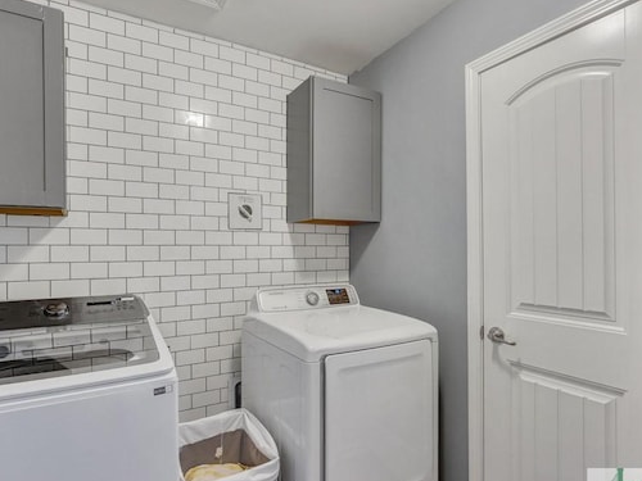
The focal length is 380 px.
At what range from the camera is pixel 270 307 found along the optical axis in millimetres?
2031

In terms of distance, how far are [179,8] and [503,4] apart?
1511mm

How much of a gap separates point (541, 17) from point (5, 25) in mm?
2041

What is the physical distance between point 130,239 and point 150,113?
67cm

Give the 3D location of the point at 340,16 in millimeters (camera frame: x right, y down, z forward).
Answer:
(99, -1162, 1989)

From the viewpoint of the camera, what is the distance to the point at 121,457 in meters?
1.01

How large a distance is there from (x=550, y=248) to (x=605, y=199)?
0.25 metres

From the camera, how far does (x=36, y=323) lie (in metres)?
1.50

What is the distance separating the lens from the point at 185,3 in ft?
6.04

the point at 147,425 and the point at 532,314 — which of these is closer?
the point at 147,425

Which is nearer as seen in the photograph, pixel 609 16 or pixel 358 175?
pixel 609 16

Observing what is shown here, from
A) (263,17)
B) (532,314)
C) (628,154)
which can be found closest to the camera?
(628,154)

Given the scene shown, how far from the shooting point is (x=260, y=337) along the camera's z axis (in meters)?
1.84

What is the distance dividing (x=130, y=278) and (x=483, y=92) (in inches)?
75.8

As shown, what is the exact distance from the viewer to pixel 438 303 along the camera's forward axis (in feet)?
6.40

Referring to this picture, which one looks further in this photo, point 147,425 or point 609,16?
point 609,16

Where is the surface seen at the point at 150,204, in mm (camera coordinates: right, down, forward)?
(-895, -187, 1953)

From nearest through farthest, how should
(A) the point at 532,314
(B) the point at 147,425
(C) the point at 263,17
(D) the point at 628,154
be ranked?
(B) the point at 147,425 < (D) the point at 628,154 < (A) the point at 532,314 < (C) the point at 263,17

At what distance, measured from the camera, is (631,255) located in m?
1.29

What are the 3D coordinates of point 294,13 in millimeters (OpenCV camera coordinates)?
(-138, -1159, 1954)

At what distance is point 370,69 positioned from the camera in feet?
8.07

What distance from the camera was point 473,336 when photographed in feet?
5.77

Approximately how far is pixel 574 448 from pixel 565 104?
128cm
